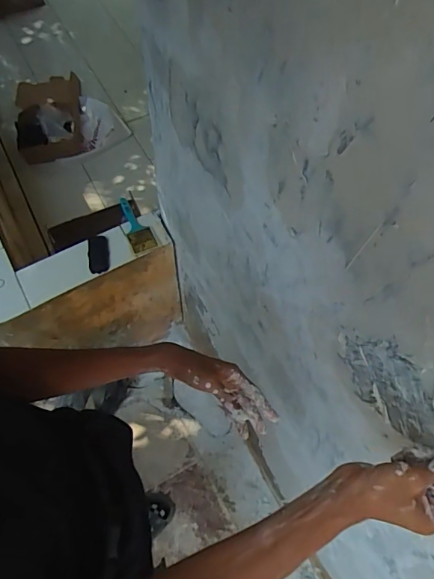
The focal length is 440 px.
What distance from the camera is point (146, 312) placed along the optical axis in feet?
4.825

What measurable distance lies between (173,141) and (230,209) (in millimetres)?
256

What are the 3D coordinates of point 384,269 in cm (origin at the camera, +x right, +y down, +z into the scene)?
(17.1, -2.0, 44.8)

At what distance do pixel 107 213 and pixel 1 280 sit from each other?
1.934 feet

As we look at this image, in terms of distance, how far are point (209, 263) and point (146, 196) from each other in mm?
1125

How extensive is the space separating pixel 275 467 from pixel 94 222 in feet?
3.551

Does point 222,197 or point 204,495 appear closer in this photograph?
point 222,197

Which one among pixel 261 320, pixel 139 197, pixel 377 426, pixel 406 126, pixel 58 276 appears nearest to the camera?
pixel 406 126

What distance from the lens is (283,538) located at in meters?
0.417

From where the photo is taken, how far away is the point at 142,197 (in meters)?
2.043

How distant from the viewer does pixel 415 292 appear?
1.370ft

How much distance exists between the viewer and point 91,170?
2200 millimetres

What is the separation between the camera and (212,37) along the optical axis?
56.4 cm

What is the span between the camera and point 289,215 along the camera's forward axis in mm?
590

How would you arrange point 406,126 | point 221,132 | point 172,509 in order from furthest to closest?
1. point 172,509
2. point 221,132
3. point 406,126

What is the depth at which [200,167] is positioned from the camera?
815 mm

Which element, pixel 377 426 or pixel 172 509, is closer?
pixel 377 426

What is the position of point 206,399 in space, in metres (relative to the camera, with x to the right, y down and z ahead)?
(-0.037, 0.399, 1.593)

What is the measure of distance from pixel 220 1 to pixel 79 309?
919mm

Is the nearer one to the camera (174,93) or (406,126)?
(406,126)

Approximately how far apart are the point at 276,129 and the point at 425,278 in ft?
0.820

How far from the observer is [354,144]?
1.357ft

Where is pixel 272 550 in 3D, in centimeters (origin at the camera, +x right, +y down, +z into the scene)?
(5.2, 24.5, 41.3)
